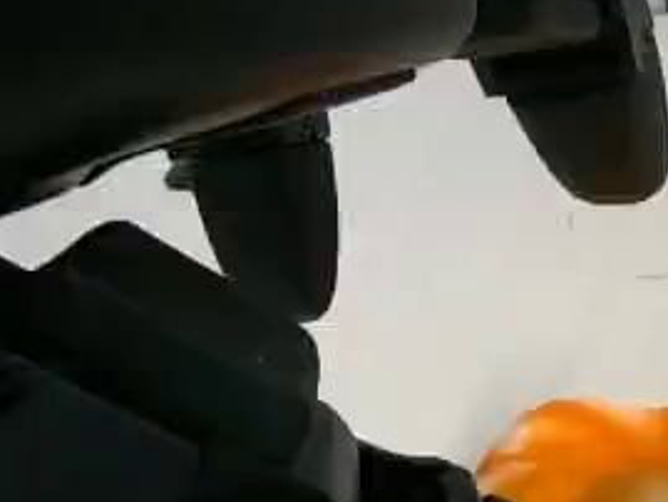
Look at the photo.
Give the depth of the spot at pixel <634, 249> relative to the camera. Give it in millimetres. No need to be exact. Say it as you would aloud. three hundred twenty-eight millimetres
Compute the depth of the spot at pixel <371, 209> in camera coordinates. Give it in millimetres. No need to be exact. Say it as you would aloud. four hundred twenty millimetres
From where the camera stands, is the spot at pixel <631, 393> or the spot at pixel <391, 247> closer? the spot at pixel <631, 393>
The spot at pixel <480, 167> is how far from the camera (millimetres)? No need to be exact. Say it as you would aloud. four hundred fourteen millimetres
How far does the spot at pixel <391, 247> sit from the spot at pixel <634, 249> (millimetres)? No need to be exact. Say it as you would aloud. one hundred millimetres
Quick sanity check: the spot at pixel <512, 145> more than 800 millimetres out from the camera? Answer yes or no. no
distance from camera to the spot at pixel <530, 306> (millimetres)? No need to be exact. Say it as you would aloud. three hundred twenty-three millimetres
